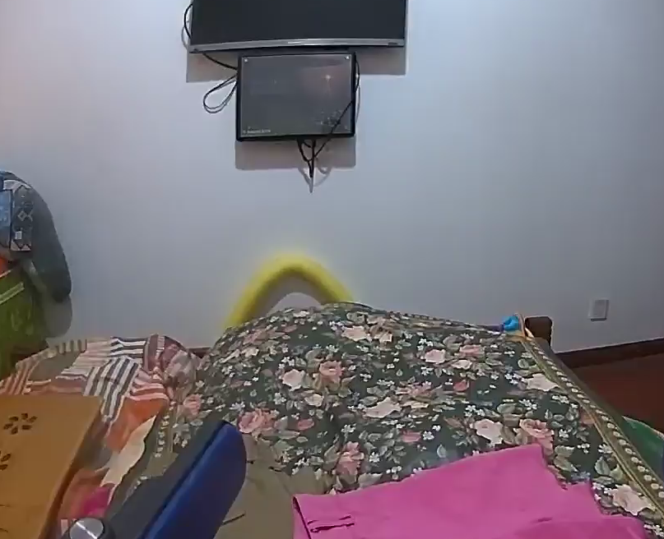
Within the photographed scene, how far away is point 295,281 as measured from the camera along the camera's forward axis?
180.4cm

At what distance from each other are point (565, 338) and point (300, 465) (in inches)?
65.77

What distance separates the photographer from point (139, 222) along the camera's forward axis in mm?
1735

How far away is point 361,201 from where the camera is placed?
69.70 inches

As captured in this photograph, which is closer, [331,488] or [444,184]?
[331,488]

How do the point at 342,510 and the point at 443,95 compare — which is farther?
the point at 443,95

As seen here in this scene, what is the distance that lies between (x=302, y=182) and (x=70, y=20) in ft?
3.691

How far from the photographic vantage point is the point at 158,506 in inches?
3.46

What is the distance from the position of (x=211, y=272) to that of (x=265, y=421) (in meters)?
1.103

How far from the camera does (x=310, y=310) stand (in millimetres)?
1076

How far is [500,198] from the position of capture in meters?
1.793

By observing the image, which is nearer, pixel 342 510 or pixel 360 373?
pixel 342 510

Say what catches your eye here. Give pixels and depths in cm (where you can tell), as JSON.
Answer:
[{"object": "wooden lap table", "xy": [0, 475]}, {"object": "olive garment", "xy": [262, 506], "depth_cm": 52.1}, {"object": "floral bedspread", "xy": [369, 384], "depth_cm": 82.0}]

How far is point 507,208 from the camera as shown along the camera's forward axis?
180.4 centimetres

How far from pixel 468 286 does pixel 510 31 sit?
3.255 ft

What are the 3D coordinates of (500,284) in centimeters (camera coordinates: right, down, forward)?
(65.1, 5.8, 188.0)

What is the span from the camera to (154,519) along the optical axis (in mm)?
84

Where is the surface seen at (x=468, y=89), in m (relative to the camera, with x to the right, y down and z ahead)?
(0.467, -0.655, 1.687)
